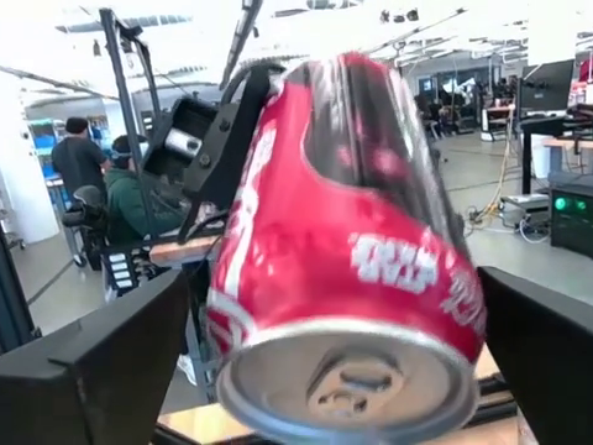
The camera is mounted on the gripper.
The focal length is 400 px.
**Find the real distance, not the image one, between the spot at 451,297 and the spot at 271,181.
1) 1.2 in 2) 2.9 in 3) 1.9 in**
3

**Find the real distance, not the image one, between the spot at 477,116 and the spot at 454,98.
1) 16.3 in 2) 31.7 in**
1

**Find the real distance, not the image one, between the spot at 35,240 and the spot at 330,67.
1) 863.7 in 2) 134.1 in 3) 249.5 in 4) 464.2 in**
3

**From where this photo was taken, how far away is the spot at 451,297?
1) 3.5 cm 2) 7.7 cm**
2

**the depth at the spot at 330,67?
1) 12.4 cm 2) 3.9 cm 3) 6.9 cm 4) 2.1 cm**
1

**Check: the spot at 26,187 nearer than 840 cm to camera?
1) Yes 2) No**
1

